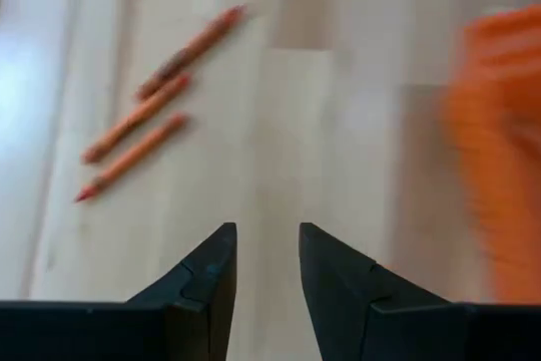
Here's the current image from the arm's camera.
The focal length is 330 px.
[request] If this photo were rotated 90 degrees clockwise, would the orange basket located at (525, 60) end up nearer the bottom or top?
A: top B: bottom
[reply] B
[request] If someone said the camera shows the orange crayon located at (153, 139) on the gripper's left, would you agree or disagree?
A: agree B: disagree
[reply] A
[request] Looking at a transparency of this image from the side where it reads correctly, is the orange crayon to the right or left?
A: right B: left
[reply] B
